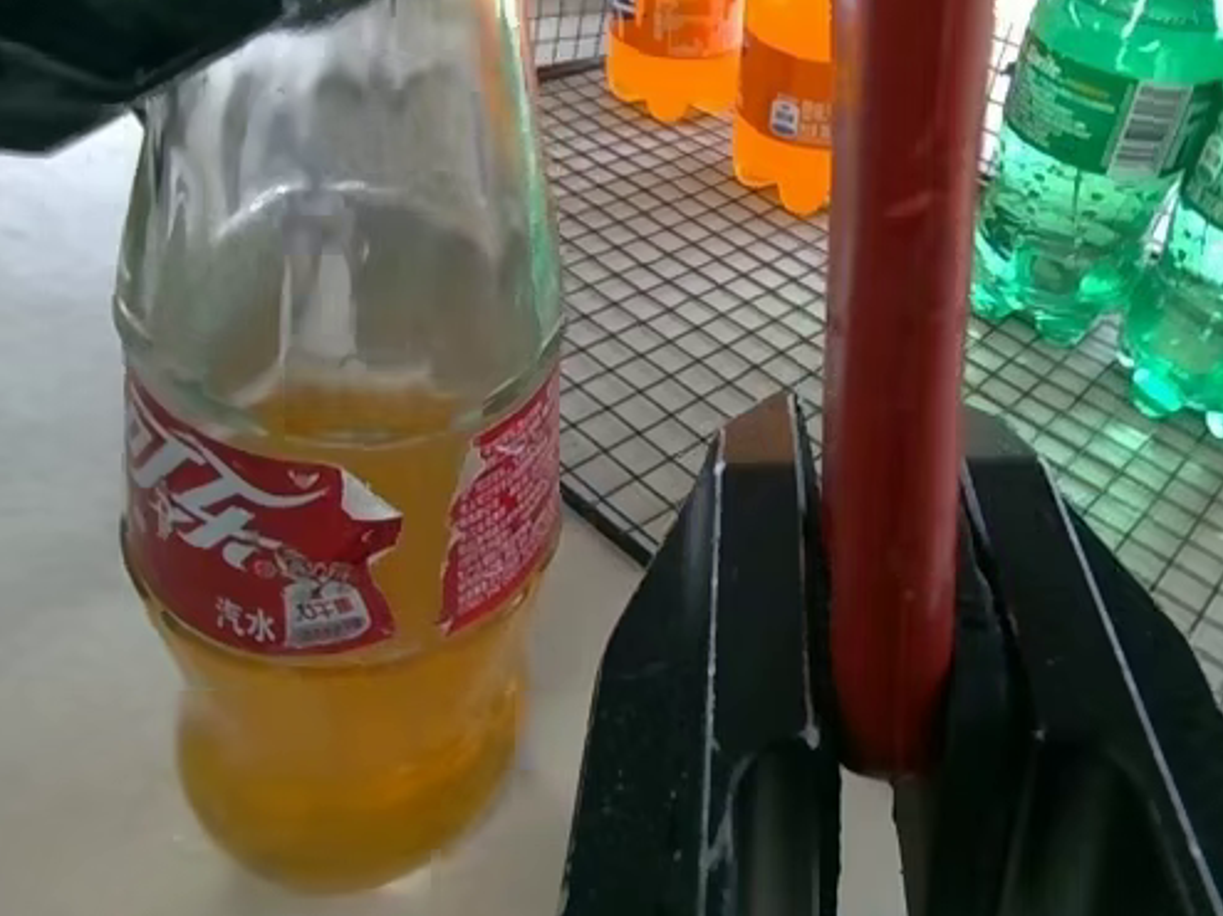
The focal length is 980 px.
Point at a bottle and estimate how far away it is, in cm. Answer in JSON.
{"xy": [340, 409], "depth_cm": 12.2}
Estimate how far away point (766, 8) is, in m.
0.37
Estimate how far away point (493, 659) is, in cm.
16.4
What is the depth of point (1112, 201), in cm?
32.1
